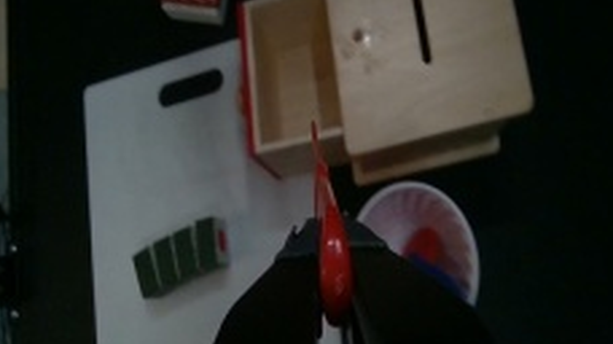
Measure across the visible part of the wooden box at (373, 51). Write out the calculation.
True size ≈ 23.8 cm
Edge pixels: (246, 84), (514, 15)
Size in the image = √((514 - 246)² + (84 - 15)²) = 277 px
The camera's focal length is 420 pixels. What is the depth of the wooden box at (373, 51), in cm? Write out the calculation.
Distance from the camera = focal length × true size / size in the image = 420 × 23.8 / 277 = 36.1 cm
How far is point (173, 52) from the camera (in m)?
0.52
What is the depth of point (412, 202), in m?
0.37
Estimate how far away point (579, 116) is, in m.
0.44
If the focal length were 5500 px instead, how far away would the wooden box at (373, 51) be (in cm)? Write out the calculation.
Distance from the camera = focal length × true size / size in the image = 5500 × 23.8 / 277 = 472.6 cm
